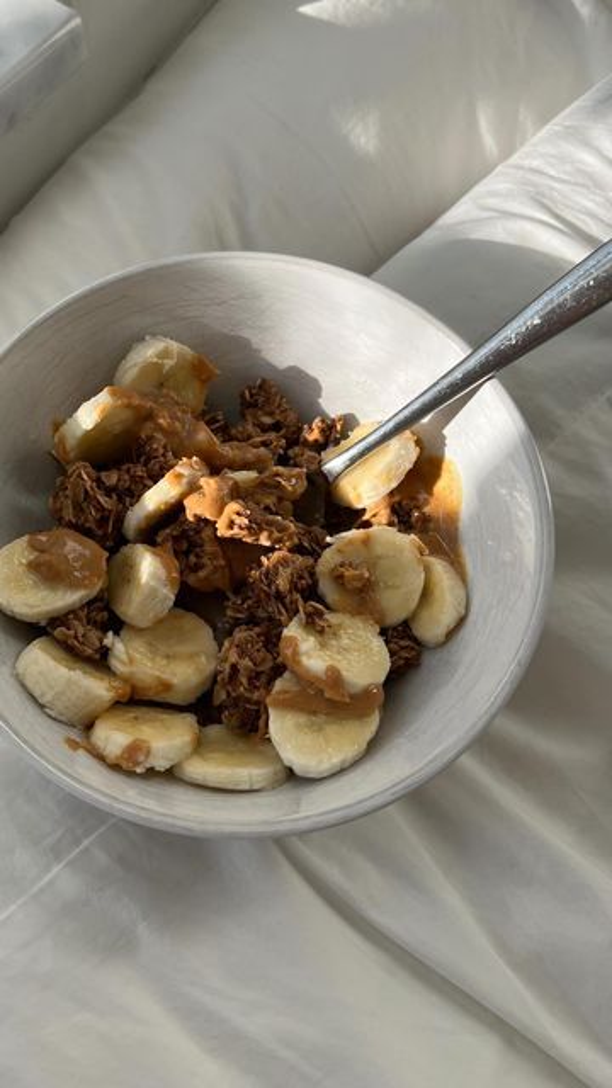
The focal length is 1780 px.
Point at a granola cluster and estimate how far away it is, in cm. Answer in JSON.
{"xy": [84, 629], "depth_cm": 50.1}
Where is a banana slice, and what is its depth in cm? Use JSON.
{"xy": [232, 762], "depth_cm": 49.5}
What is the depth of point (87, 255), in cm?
63.5
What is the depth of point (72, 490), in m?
0.517
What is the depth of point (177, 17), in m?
0.706
